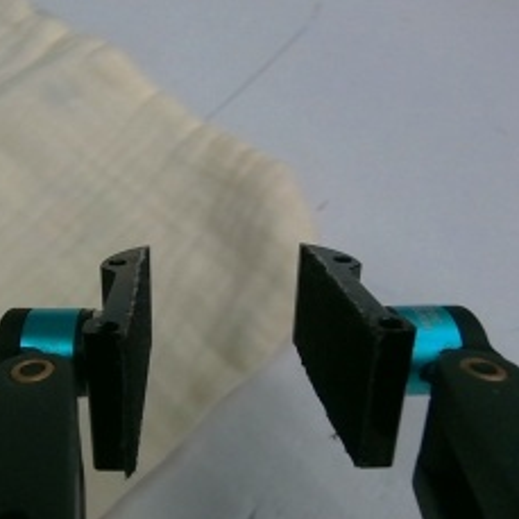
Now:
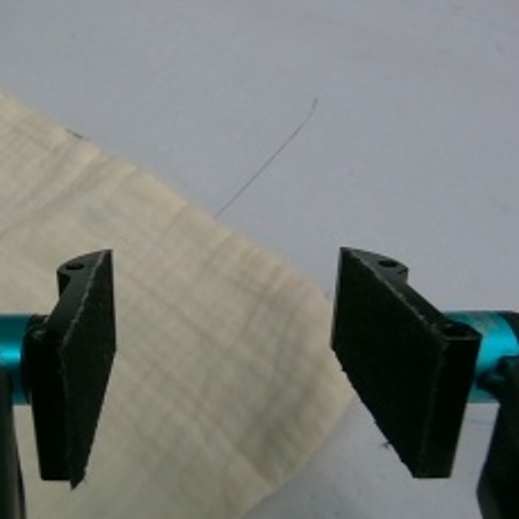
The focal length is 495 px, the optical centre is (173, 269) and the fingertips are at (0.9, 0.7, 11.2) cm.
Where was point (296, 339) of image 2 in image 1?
[263, 226]
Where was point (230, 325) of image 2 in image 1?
[197, 215]
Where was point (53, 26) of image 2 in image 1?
out of view
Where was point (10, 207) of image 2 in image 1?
out of view
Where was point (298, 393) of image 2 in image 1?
[263, 281]
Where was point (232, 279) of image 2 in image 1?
[199, 167]
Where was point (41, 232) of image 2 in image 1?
out of view
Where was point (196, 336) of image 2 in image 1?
[163, 227]
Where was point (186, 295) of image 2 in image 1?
[153, 185]
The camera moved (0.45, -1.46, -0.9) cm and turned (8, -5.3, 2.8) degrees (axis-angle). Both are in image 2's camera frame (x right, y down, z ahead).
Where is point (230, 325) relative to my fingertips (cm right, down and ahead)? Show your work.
Match in image 1: (197, 215)
Lens distortion: small
Without the rotation = (197, 215) rotated by (-8, 5.3, -2.8) degrees = (242, 282)
Parallax in y = 282 - 325 = -43 px
Pixels from centre = 282 - 269 = 13 px
Depth = (focal length * move down - pixels from centre * move ahead) / parallax = (495 * (-1.46) - 13 * (-0.9)) / (-43) = (-722.7 - (-11.7)) / (-43) = -711 / (-43) = 16.5 cm
Right of the camera = (x - centre x) * depth / focal length = (230 - 173) * 16.5 / 495 = 1.9 cm
Down from the camera = (y - centre y) * depth / focal length = (325 - 269) * 16.5 / 495 = 1.9 cm
From the fingertips = (right, down, depth) - fingertips = (1.9, 1.9, 16.5) - (0.9, 0.7, 11.2) = (1.0, 1.2, 5.3) cm
Between the fingers? no
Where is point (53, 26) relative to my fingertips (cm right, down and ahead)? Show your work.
Match in image 1: out of view, so can't triangulate
Depth ~ 29.5 cm
Right of the camera = (x - centre x) * depth / focal length = (53 - 173) * 29.5 / 495 = -7.2 cm
Down from the camera = (y - centre y) * depth / focal length = (26 - 269) * 29.5 / 495 = -14.5 cm
From the fingertips = (right, down, depth) - fingertips = (-7.2, -14.5, 29.5) - (0.9, 0.7, 11.2) = (-8.1, -15.2, 18.3) cm
Between the fingers? no
